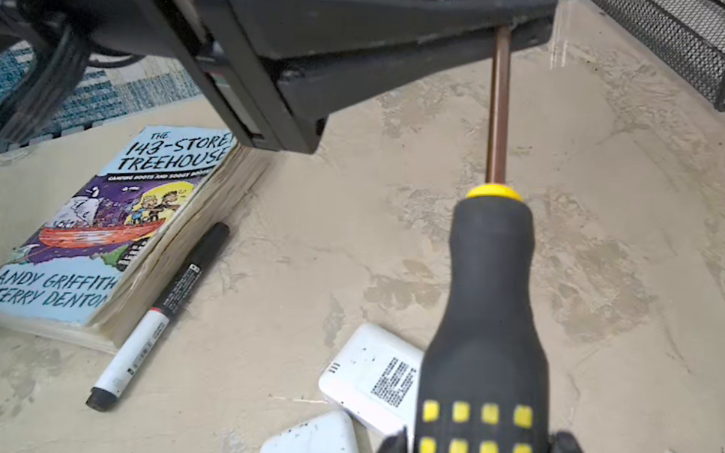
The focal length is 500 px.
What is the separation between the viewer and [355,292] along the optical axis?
407mm

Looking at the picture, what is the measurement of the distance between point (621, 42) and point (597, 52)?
0.131ft

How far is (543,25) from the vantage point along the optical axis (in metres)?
0.133

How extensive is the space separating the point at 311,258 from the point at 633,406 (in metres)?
0.262

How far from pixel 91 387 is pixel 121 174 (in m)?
0.179

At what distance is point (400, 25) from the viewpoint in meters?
0.126

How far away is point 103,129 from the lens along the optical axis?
0.594 m

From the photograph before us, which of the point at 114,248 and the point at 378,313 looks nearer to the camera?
the point at 378,313

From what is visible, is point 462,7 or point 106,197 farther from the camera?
point 106,197

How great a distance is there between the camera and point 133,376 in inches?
15.78

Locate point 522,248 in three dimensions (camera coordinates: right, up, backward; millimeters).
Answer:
(32, -4, -97)

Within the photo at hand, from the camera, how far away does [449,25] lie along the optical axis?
0.126 m

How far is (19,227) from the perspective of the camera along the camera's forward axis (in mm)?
516

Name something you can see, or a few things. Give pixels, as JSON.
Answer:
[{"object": "screwdriver", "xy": [486, 300]}]

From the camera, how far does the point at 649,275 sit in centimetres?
36.4

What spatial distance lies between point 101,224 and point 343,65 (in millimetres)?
376

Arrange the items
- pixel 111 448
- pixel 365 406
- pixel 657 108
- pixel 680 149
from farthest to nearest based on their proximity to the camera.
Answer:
pixel 657 108, pixel 680 149, pixel 111 448, pixel 365 406

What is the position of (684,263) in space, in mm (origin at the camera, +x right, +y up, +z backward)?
(257, -30, -363)
